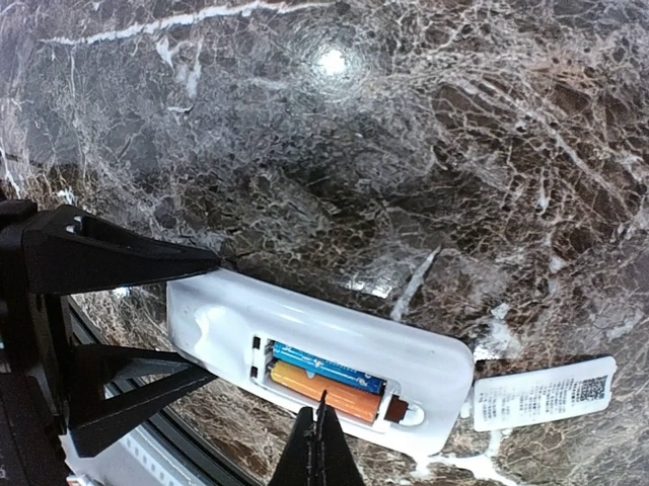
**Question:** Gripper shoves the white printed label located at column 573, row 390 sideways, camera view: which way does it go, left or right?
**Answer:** right

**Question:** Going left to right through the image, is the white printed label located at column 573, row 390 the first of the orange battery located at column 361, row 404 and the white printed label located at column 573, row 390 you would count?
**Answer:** no

